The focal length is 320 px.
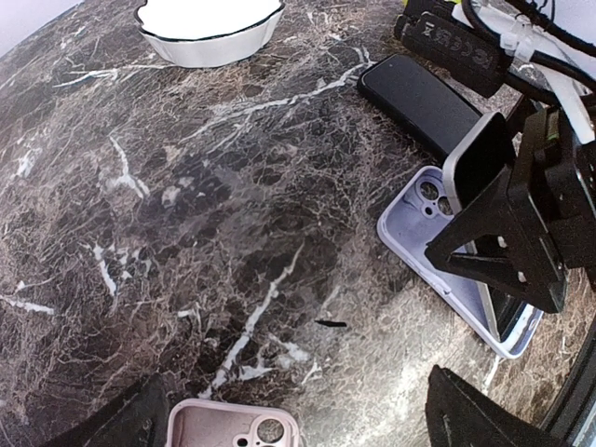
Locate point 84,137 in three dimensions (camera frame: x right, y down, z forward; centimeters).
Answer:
(-17.6, -7.5, 22.8)

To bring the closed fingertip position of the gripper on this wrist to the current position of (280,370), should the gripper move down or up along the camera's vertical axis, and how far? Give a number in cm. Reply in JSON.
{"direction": "down", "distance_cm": 3.4}

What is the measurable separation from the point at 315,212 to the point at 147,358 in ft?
0.481

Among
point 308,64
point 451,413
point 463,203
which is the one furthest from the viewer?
point 308,64

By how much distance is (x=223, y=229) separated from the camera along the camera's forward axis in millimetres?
208

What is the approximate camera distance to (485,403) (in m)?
0.064

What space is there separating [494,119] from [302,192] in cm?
13.3

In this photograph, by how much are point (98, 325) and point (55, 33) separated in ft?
1.228

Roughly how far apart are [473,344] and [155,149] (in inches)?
10.81

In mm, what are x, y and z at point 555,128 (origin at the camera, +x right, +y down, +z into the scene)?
(108, -40, 95)

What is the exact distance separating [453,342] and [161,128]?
0.269 m

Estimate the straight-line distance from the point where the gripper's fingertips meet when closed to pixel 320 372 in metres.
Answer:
0.096

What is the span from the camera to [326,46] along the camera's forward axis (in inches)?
10.86

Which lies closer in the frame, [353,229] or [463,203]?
[463,203]

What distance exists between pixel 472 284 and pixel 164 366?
0.214m

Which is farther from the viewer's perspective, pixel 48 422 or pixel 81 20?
pixel 81 20

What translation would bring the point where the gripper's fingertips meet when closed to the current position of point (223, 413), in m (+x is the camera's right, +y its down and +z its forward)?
(-0.042, 0.059, 0.073)

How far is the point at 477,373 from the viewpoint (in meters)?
0.181

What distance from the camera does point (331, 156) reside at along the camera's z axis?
0.231 m

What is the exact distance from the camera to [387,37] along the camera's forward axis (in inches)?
11.38

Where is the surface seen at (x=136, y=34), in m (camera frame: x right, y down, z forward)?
(-0.165, -0.204, 0.275)

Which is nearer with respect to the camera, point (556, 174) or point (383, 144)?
point (556, 174)

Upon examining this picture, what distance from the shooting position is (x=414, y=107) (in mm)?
240

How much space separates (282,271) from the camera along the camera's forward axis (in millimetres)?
201

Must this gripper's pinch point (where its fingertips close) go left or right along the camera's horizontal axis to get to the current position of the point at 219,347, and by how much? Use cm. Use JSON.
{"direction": "left", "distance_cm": 4.6}

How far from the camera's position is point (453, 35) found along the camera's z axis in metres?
0.101

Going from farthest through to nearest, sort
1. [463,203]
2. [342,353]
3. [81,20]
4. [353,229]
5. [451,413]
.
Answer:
[81,20] → [353,229] → [342,353] → [463,203] → [451,413]
